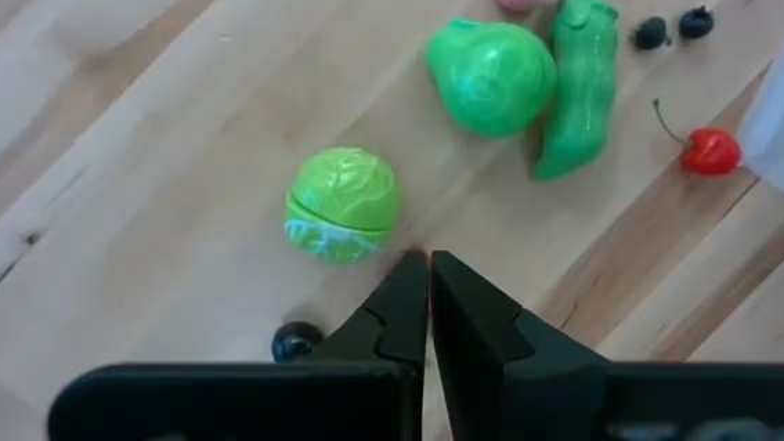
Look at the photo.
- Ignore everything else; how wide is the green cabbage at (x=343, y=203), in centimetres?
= 4.7
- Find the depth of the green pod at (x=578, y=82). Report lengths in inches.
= 8.0
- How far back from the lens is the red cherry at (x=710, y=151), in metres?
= 0.219
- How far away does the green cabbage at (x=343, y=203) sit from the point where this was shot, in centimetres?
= 18.4
